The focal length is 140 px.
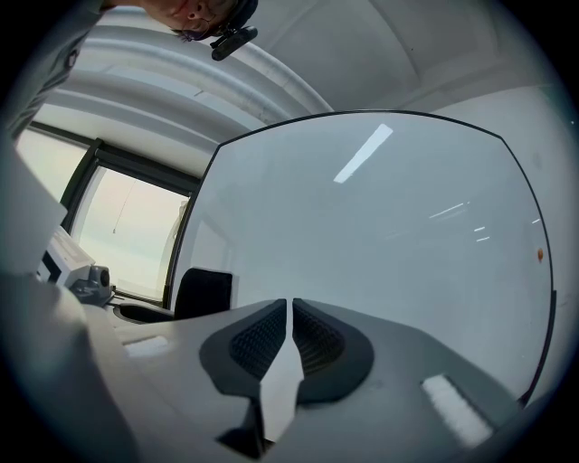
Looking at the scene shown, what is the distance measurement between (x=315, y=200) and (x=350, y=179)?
0.086 m

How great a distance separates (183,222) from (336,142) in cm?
97.1

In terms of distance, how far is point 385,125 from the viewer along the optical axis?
271 millimetres

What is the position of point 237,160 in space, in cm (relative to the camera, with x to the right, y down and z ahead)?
(-16.8, -22.7, 40.0)

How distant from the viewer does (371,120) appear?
0.952 feet

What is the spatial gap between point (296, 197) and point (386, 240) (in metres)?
0.187

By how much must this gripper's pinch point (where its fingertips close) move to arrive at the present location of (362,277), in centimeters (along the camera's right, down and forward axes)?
(11.4, 1.6, 7.5)

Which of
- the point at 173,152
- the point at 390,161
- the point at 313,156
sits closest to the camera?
the point at 390,161

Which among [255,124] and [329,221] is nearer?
[329,221]

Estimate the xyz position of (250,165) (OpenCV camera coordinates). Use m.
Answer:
(-0.113, -0.187, 0.366)

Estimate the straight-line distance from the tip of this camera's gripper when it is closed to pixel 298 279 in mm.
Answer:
125

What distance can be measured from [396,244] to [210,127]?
1.036 meters

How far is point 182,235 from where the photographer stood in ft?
1.247

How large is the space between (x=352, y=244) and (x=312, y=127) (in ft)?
1.161

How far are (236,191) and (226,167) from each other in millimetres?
135

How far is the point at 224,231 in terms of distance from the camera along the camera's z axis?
315 mm

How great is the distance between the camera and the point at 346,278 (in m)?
0.189

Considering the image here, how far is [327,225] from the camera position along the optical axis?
0.790ft

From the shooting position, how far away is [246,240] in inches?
11.23

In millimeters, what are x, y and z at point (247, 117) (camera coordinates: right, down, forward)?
(-237, -642, 626)

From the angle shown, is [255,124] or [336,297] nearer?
[336,297]

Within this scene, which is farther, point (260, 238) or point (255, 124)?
point (255, 124)

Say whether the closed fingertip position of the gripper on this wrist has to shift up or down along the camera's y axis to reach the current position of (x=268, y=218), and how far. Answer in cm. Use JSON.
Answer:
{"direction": "up", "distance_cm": 7.8}

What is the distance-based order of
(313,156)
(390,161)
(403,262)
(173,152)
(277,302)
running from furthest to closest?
(173,152) → (313,156) → (390,161) → (403,262) → (277,302)

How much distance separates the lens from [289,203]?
0.280 meters

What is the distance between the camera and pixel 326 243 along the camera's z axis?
9.09 inches

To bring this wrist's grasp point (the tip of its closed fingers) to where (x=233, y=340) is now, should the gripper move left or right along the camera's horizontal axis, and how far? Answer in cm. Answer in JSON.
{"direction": "left", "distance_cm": 1.9}
